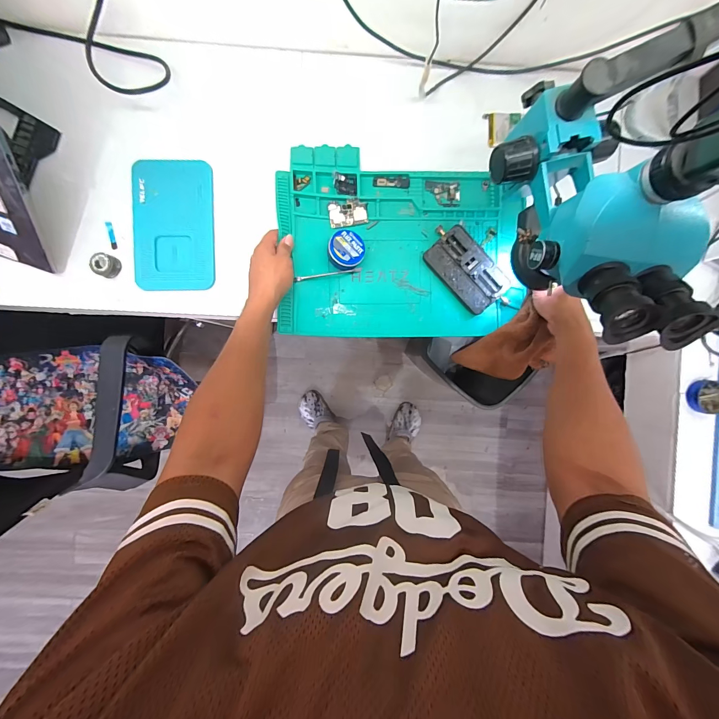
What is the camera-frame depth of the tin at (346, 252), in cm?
55.1
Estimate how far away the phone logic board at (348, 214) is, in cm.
56.1
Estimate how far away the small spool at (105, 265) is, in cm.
54.9
